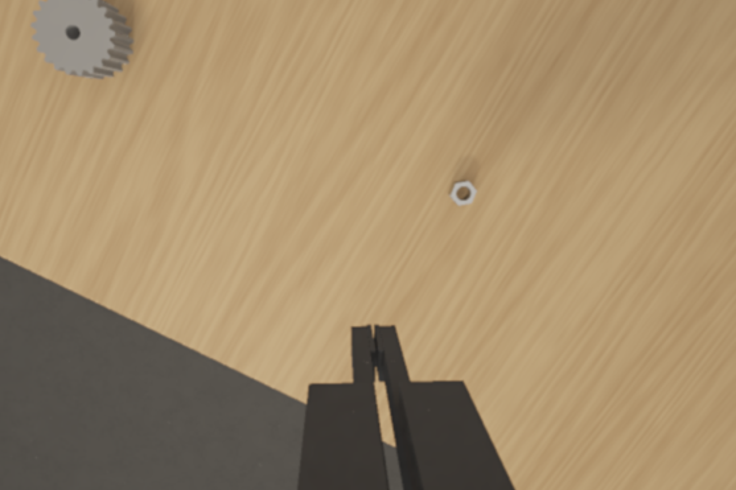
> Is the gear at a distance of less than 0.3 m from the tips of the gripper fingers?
yep
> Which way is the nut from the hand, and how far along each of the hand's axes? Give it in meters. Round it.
0.06 m right / 0.03 m up / 0.10 m forward
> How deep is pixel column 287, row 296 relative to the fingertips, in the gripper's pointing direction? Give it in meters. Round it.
about 0.11 m
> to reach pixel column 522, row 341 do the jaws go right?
yep
